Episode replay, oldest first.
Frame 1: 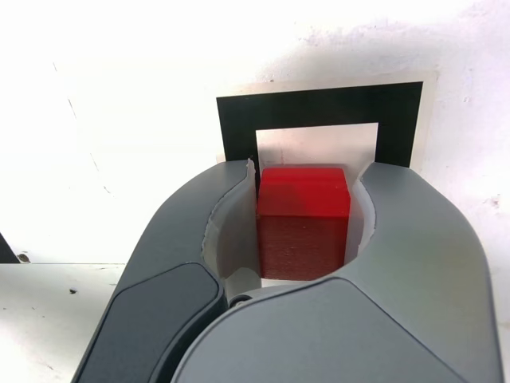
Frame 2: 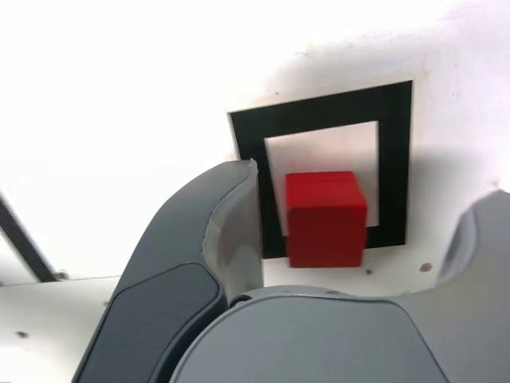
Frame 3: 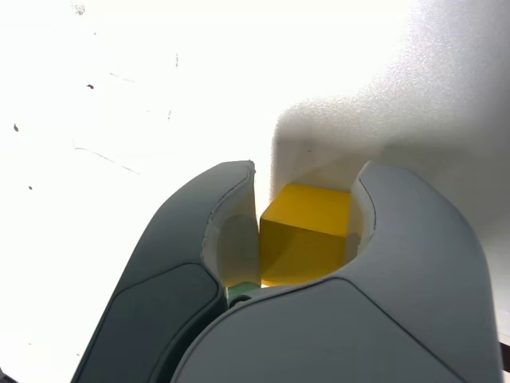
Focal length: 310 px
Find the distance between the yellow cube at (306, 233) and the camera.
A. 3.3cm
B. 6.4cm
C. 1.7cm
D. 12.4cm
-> D
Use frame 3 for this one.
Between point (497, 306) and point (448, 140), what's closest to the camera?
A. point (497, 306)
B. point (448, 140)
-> B
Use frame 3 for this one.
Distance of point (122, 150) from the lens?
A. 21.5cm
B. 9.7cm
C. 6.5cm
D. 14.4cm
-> A
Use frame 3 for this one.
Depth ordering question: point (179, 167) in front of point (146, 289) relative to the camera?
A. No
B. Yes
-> A
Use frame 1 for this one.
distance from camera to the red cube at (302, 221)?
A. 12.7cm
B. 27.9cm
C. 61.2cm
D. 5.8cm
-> A
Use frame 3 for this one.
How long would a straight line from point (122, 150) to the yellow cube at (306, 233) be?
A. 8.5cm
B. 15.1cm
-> B
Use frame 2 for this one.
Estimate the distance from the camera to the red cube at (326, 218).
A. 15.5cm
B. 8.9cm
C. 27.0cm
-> A
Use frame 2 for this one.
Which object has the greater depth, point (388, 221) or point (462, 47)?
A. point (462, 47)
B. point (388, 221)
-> B
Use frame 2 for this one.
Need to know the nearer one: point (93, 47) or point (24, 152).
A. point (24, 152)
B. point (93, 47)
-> B
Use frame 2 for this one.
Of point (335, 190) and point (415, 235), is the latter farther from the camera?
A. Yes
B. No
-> A
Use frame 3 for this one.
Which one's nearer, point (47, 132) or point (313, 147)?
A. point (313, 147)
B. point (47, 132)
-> A
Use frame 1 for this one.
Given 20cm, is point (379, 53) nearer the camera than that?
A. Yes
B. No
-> A
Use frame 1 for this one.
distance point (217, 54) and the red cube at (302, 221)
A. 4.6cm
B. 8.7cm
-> B
